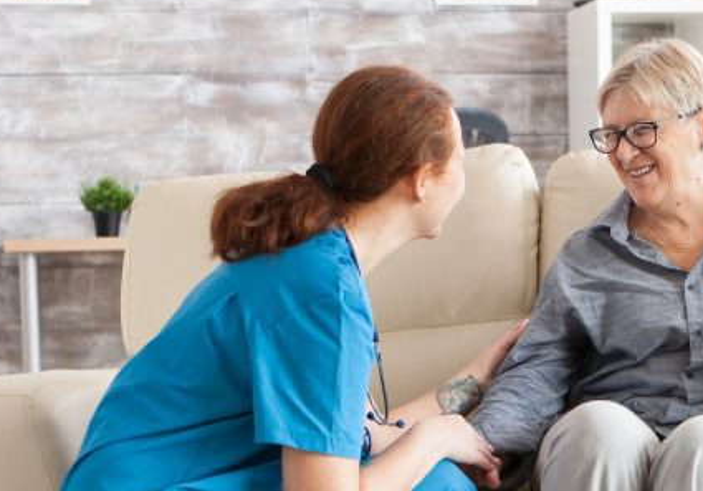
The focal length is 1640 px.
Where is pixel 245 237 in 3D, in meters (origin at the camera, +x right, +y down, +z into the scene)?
(-0.13, -0.01, 2.07)

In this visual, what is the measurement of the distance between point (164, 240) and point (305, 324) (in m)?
1.05

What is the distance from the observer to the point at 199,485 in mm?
2082

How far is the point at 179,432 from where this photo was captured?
210 cm

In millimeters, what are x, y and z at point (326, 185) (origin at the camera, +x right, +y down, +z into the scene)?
(-31, -76, 2126)

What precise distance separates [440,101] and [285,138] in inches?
147

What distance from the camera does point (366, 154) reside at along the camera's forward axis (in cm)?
210

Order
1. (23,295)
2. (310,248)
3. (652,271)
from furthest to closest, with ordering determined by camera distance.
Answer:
(23,295) → (652,271) → (310,248)

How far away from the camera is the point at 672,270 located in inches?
102

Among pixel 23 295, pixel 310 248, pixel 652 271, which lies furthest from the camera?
pixel 23 295

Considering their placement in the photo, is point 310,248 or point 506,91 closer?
point 310,248

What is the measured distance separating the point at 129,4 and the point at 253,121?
0.58 meters

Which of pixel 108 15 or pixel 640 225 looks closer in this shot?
pixel 640 225

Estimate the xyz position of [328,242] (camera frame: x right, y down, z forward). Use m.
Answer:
(-0.03, 0.00, 2.07)

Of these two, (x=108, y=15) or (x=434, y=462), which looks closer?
(x=434, y=462)

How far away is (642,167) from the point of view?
257 centimetres

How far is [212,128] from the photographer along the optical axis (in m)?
5.81

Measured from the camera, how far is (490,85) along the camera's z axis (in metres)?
5.87

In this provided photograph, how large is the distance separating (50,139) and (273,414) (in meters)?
3.94

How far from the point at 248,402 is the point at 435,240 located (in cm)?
100

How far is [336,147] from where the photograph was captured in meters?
2.12

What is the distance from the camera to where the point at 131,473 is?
82.0 inches

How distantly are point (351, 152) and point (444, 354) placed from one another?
91cm
